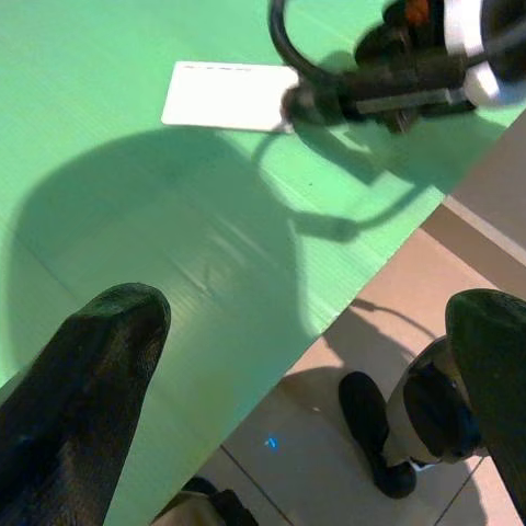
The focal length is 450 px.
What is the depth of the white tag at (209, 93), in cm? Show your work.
Physical span: about 7.5 cm
Opposite edges: (167, 91), (281, 99)
Span in the image = sqrt((281 - 167)^2 + (99 - 91)^2) = 114 px
Distance = focal length * physical span / span in the image = 450 * 7.5 / 114 = 29.6 cm
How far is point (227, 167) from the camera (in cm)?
26.8
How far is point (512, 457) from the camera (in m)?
0.078
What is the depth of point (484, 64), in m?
0.160
